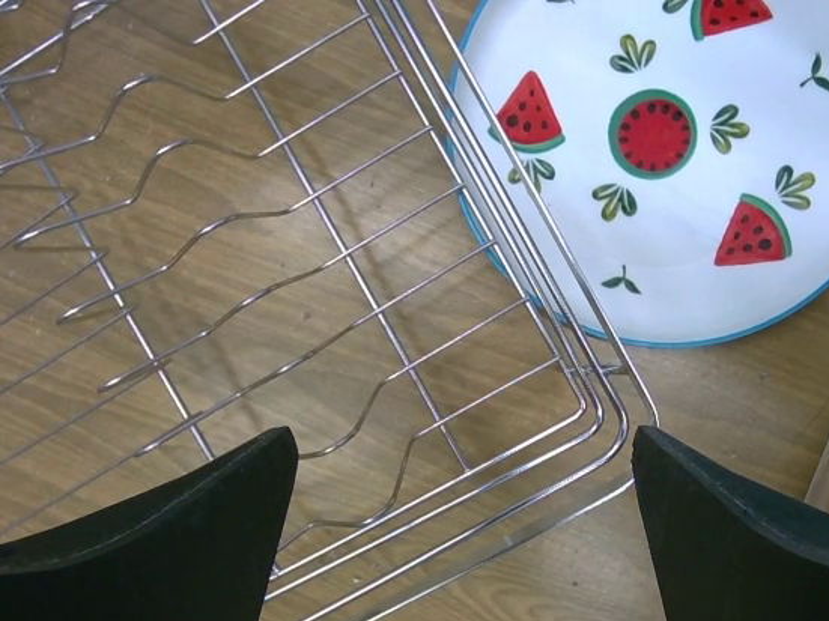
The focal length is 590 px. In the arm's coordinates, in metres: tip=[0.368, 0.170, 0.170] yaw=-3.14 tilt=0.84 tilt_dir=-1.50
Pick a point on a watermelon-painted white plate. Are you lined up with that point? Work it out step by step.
Watermelon-painted white plate: at (710, 146)
Going straight down, the gripper lands at: (498, 393)
Error right in the picture ≈ 0.103 m
Error up in the picture ≈ 0.118 m
Picture right, in the arm's axes = (cos(yaw), sin(yaw)) = (cos(-3.14), sin(-3.14)) = (-1.000, -0.002)
Picture up, in the arm's axes = (-sin(yaw), cos(yaw)) = (0.002, -1.000)
Move = error right × picture right + error up × picture up = 0.103 × (-1.000, -0.002) + 0.118 × (0.002, -1.000) = (-0.103, -0.118) m
Goal = tip + move = (0.368, 0.170) + (-0.103, -0.118) = (0.265, 0.052) m
Length of the move = √((-0.103)² + (-0.118)²) = 0.157 m
Lined up (within 0.02 m)? 0.157 ≥ 0.02, so no
